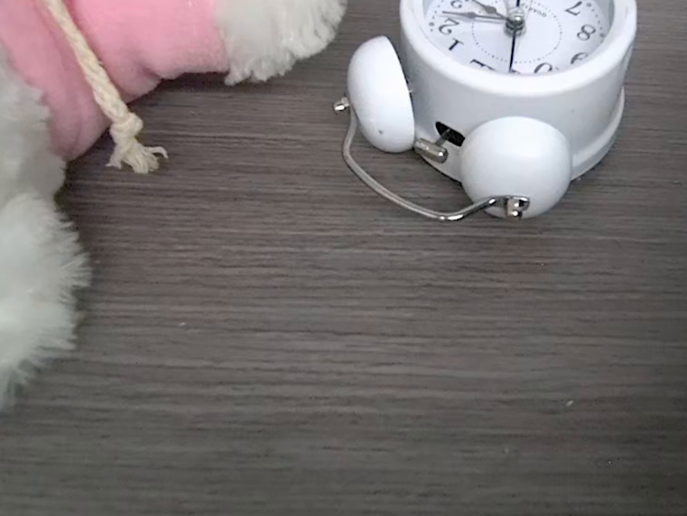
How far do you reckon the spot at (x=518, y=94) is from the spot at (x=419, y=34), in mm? Measured in 3D, the distance from the spot at (x=518, y=94) to the spot at (x=419, y=34) is 37 mm.
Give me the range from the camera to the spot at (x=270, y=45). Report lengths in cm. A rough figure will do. The z-distance from the camera to the spot at (x=270, y=45) is 20 cm.
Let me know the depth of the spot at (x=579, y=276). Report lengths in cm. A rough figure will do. The spot at (x=579, y=276) sits 19 cm from the camera.
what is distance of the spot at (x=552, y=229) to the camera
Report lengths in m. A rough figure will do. The spot at (x=552, y=229) is at a depth of 0.20 m.
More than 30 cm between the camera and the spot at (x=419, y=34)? no
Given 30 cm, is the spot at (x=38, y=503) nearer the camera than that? yes
